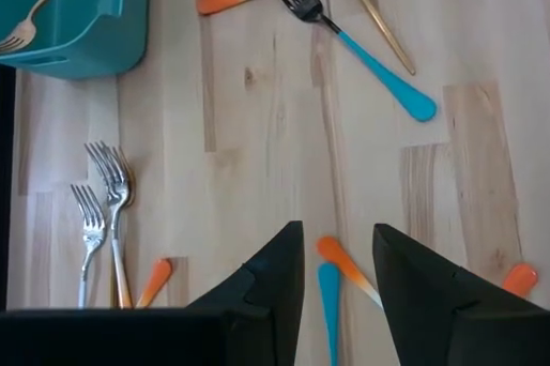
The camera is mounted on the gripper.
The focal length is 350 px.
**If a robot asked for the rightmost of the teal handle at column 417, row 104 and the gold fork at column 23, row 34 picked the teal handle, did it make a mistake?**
no

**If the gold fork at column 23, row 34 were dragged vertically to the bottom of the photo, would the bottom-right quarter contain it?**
no

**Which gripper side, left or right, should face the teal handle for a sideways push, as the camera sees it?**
right

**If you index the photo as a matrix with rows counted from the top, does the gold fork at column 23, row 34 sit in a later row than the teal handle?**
no

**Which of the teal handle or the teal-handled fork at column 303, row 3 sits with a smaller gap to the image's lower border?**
the teal handle

